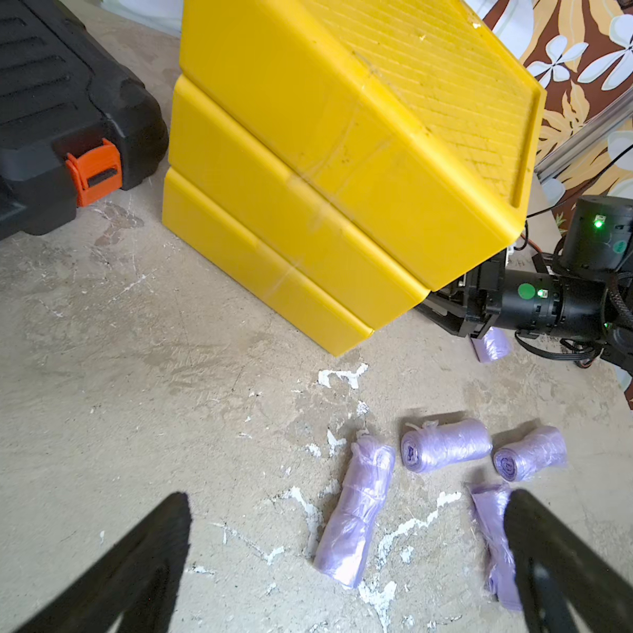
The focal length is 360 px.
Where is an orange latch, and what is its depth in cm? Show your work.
Pixel: (94, 170)
Endpoints: (87, 152), (105, 195)
Size in pixels = √((105 − 87)² + (195 − 152)²) = 47 px
Physical size ≈ 3.6 cm
Distance = focal length × physical size ÷ size in pixels = 360 × 3.6 ÷ 47 = 27.6 cm
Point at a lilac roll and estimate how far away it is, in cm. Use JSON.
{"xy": [341, 557], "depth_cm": 27.2}
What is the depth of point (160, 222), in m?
0.33
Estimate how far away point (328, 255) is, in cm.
25.5
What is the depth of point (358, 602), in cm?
29.4
